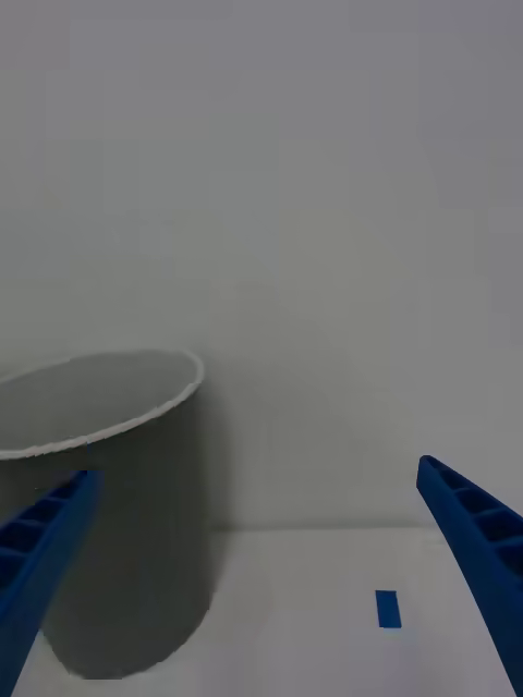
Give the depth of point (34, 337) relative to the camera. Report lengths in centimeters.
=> approx. 45.2 centimeters
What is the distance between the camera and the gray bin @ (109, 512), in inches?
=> approx. 11.4 inches
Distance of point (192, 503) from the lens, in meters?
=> approx. 0.348 meters
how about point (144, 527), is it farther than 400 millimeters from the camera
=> no
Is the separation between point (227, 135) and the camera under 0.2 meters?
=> no
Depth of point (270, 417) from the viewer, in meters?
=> approx. 0.452 meters
